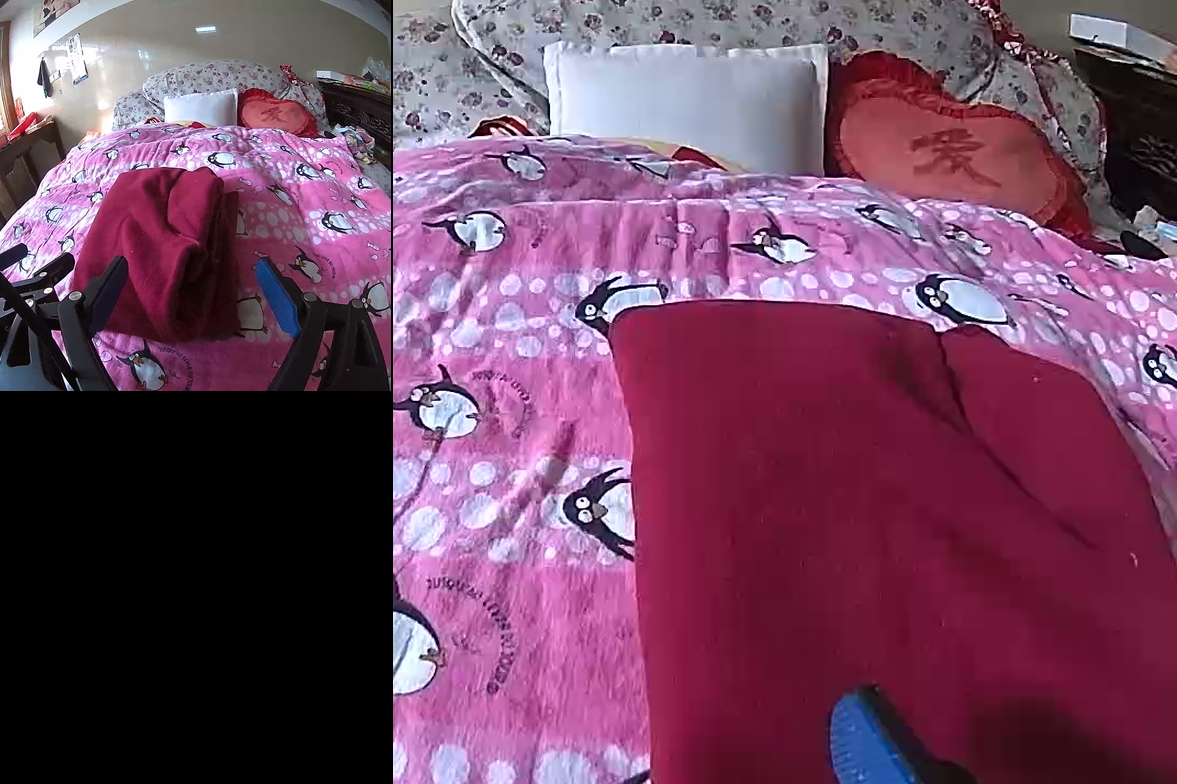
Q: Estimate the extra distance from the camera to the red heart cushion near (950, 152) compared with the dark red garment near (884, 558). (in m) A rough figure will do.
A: About 0.76 metres.
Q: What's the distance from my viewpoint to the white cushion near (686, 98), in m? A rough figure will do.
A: About 0.86 metres.
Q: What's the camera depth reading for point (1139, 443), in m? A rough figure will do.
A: About 0.34 metres.
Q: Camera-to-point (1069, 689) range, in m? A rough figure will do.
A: About 0.14 metres.
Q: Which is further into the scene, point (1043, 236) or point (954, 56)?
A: Point (954, 56).
